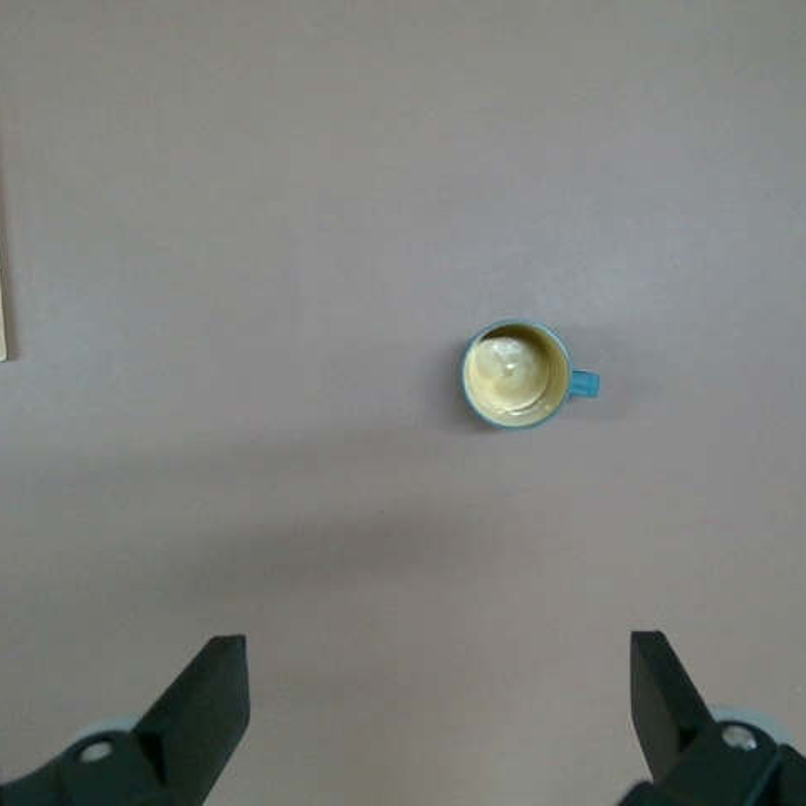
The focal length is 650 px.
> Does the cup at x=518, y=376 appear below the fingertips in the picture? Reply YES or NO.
NO.
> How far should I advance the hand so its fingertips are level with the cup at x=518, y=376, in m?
Around 0.416 m forward.
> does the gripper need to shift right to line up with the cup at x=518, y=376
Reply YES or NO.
YES
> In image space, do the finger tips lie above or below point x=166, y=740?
In the image, the finger tips are above point x=166, y=740.
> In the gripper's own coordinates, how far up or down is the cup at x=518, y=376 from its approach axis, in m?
It's 0.037 m up in the gripper's frame.
